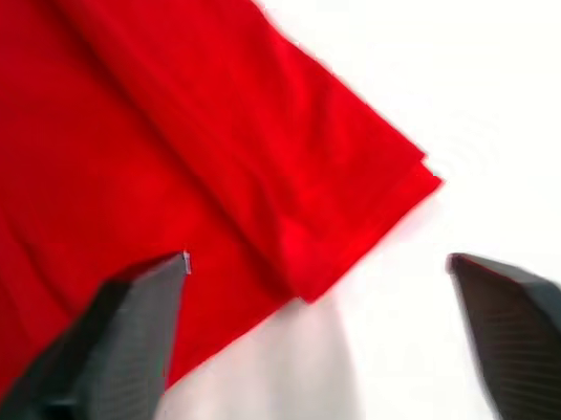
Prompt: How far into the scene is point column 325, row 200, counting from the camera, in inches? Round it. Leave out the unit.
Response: 6

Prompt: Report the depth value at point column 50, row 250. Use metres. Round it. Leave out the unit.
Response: 0.15

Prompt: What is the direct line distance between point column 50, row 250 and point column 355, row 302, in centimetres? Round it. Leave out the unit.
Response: 11

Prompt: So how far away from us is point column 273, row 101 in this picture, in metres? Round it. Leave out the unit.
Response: 0.18

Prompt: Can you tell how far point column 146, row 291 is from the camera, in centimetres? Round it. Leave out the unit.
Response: 8

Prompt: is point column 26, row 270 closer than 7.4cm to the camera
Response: No.

